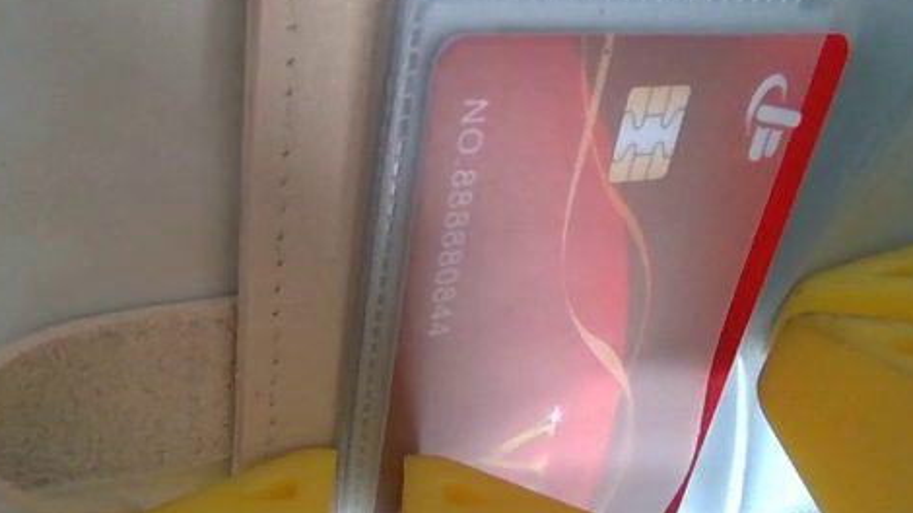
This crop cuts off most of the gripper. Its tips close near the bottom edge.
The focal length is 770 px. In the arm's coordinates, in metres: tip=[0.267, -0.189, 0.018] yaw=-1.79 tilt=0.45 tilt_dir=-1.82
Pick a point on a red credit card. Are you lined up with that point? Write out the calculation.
Red credit card: at (608, 179)
Spot straight below the gripper: (372, 489)
Offset right in the picture ~ 0.027 m
Offset up in the picture ~ 0.038 m
Picture right, in the arm's axes = (cos(yaw), sin(yaw)) = (cos(-1.79), sin(-1.79)) = (-0.217, -0.976)
Picture up, in the arm's axes = (-sin(yaw), cos(yaw)) = (0.976, -0.217)
Move = offset right * picture right + offset up * picture up = 0.027 * (-0.217, -0.976) + 0.038 * (0.976, -0.217) = (0.031, -0.035) m
New position = tip + move = (0.267, -0.189) + (0.031, -0.035) = (0.298, -0.224) m
Distance to move = sqrt(0.031**2 + (-0.035)**2) = 0.047 m
Lined up (within 0.02 m)? 0.047 >= 0.02, so no
